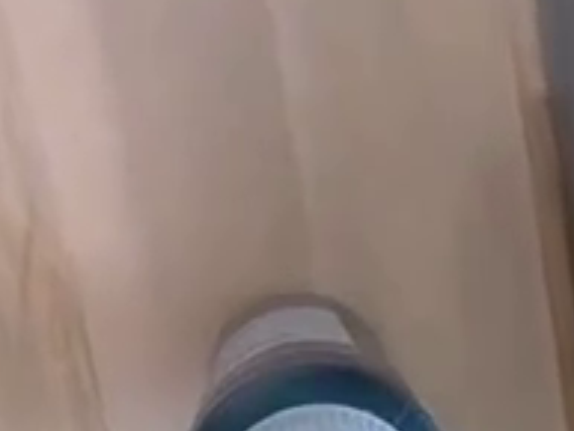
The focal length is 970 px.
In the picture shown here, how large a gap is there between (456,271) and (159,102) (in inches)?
2.60

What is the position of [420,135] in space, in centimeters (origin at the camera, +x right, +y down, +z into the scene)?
(2.5, -1.5, 18.8)

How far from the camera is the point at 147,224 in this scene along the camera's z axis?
0.19 metres

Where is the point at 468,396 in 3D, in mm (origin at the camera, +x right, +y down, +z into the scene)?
(36, 36, 188)

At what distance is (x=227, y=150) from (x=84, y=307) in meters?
0.04

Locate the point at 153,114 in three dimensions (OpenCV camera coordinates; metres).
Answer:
(-0.026, -0.019, 0.187)

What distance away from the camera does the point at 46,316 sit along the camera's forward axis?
0.613ft

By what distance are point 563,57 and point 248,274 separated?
0.07 m

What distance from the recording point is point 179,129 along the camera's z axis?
18.7 cm

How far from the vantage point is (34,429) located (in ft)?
0.61

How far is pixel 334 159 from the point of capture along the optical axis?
188 mm

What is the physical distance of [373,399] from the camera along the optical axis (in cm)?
10.8

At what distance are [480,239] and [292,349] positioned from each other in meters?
0.07

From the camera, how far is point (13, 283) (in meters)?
0.19

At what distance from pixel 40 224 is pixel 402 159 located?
7.2 cm

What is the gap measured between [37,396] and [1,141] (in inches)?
2.00

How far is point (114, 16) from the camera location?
0.613ft

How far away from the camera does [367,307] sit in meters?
0.19
